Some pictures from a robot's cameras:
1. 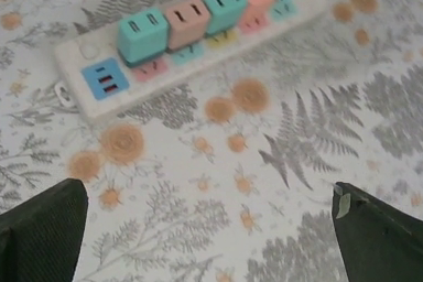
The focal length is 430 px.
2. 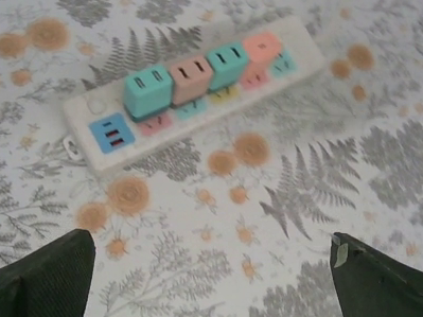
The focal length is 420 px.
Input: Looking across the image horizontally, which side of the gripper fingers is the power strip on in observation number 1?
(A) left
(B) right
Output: A
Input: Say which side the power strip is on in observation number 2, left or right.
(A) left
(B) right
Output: A
